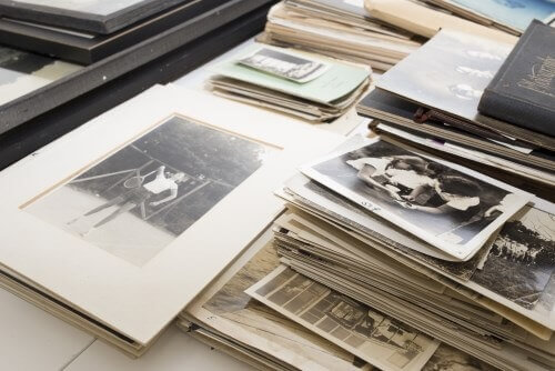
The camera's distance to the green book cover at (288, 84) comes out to 99 centimeters.
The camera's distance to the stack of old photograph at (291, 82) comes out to 100 centimeters.
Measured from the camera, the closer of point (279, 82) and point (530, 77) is point (530, 77).
